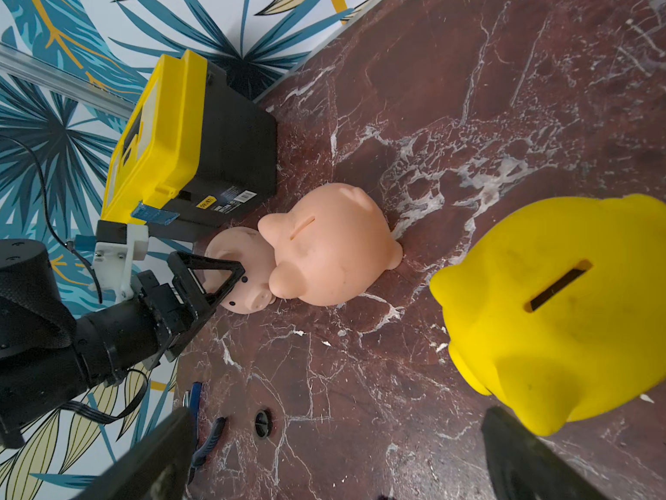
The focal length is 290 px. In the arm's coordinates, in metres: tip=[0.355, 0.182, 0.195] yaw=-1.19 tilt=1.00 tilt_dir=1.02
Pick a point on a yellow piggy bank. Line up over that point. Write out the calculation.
Yellow piggy bank: pixel (575, 299)
Going straight down, the gripper lands at: (470, 387)
Gap right in the picture ≈ 0.062 m
Gap up in the picture ≈ 0.041 m
Picture right, in the arm's axes = (cos(yaw), sin(yaw)) = (cos(-1.19), sin(-1.19)) = (0.372, -0.928)
Picture up, in the arm's axes = (-sin(yaw), cos(yaw)) = (0.928, 0.372)
Move = gap right × picture right + gap up × picture up = 0.062 × (0.372, -0.928) + 0.041 × (0.928, 0.372) = (0.061, -0.042) m
Target = tip + move = (0.355, 0.182) + (0.061, -0.042) = (0.416, 0.140) m
Distance to move = √(0.061² + (-0.042)²) = 0.074 m
Already lined up (within 0.02 m)? 0.074 ≥ 0.02, so no
